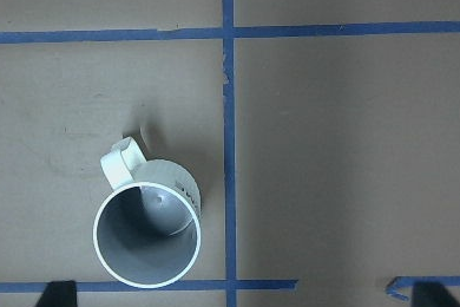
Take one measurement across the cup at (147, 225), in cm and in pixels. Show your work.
Real size ≈ 10.9 cm
Edge pixels: (141, 287), (155, 159)
Size in pixels = √((155 - 141)² + (287 - 159)²) = 129 px
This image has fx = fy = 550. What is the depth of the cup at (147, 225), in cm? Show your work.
Depth = focal length × real size / size in pixels = 550 × 10.9 / 129 = 46.5 cm
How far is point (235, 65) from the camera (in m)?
0.49
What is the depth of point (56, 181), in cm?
50.6
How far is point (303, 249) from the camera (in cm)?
51.0
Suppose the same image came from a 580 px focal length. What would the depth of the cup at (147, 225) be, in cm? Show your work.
Depth = focal length × real size / size in pixels = 580 × 10.9 / 129 = 49.0 cm
